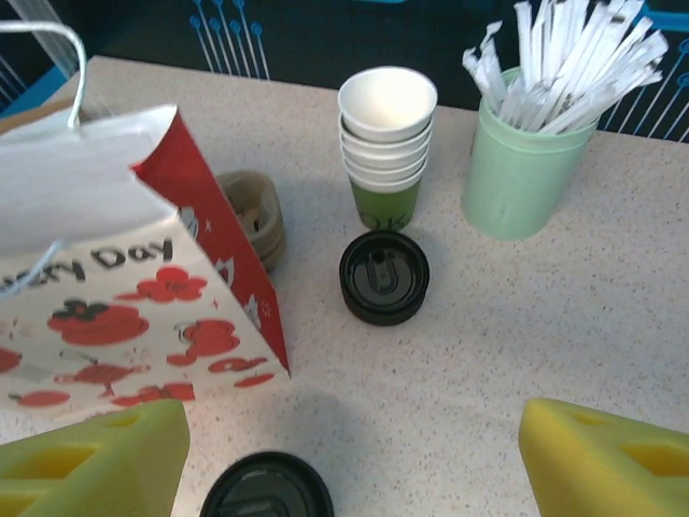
[request] The paper bag near (97, 269) closer than 20 inches to the lens?
[reply] yep
[request] What is the depth value of the surface at (579, 22)? Report lengths in inches. Roughly is fine. Spell it out.
[reply] fifteen inches
[request] Work out how far the surface at (427, 334) is from the camera's viewpoint. Report lengths in inches. Roughly is fine. Spell it out.
[reply] seventeen inches
[request] Depth-wise, how much farther is the surface at (125, 44) than the surface at (285, 122)? Report lengths in inches. Roughly is fine. Spell it out.
[reply] four inches
[request] How far is the surface at (313, 18) from me, looking through this camera? Report lengths in inches. Roughly is fine. Spell it out.
[reply] twenty-three inches
[request] What is the distance between the camera and the surface at (592, 162)? Report lengths in inches. Roughly is fine. Spell it out.
[reply] twenty-two inches
[request] So how far away from us is the surface at (418, 489) in this picture? Report lengths in inches. Roughly is fine. Spell it out.
[reply] fourteen inches
